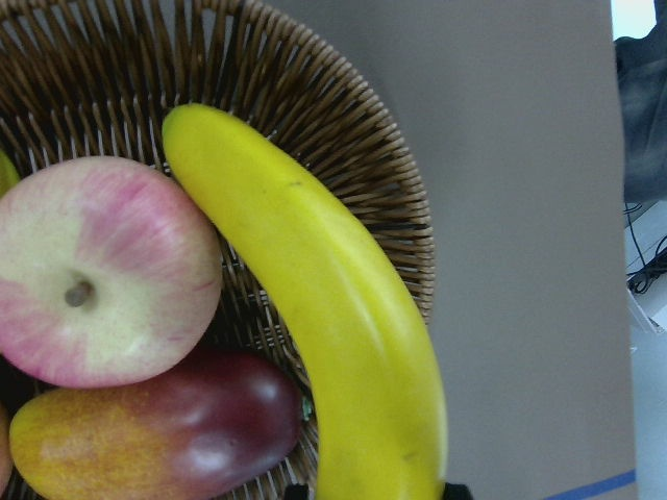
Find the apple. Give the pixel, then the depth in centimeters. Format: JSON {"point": [104, 271], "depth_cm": 16.1}
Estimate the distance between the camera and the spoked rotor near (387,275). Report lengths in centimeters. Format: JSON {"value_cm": null}
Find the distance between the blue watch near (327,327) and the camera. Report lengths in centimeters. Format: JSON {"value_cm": null}
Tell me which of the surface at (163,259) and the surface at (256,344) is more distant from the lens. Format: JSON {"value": "surface at (256,344)"}
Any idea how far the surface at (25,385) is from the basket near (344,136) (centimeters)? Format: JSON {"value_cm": 18.9}
